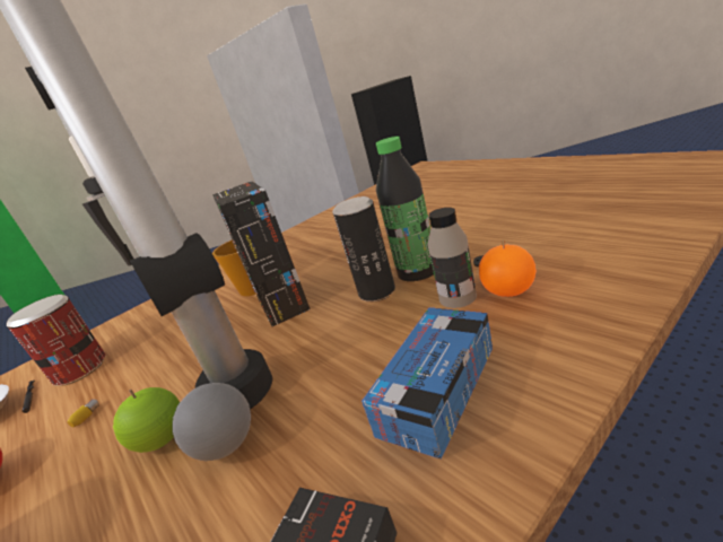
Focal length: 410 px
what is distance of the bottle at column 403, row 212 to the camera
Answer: That's 528 mm.
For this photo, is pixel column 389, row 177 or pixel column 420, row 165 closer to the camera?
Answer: The closer one is pixel column 389, row 177.
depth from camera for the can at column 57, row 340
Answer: That's 547 mm.
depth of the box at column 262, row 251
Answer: It's about 526 mm away.
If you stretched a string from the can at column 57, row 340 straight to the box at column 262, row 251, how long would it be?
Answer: It comes to 304 mm.
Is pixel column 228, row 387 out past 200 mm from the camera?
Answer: yes
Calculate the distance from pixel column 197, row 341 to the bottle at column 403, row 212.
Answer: They're about 289 mm apart.
